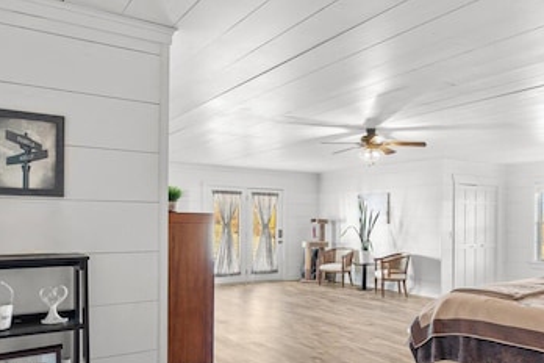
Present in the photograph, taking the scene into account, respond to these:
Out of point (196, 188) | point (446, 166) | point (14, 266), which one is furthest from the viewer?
point (196, 188)

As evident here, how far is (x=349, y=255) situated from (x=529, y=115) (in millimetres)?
5147

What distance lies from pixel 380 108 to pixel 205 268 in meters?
2.30

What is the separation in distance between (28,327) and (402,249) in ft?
24.3

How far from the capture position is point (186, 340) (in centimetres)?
350

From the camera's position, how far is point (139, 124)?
9.49 ft

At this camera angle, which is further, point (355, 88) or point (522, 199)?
point (522, 199)

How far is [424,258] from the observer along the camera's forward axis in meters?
8.24

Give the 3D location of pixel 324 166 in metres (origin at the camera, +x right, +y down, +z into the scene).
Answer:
(1.06, -0.27, 9.63)

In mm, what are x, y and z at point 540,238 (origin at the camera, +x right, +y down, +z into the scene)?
(4710, 996, 8062)

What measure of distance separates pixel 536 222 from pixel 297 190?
4880mm

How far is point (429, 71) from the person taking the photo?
3521 mm

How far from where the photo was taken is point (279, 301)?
25.2ft

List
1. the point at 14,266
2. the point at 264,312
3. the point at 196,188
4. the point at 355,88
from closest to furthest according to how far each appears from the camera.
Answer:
the point at 14,266 → the point at 355,88 → the point at 264,312 → the point at 196,188

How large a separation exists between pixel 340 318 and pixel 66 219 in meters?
4.39

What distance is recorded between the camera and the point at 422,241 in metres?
8.31

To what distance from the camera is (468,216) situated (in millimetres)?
8250

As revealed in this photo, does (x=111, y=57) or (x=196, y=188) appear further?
(x=196, y=188)

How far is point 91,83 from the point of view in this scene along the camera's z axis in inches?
110

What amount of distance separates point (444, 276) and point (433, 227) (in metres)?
0.85

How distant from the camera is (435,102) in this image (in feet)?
14.4

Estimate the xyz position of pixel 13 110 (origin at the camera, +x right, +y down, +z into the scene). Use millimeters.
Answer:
(-1255, -334, 2590)

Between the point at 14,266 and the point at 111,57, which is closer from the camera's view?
the point at 14,266
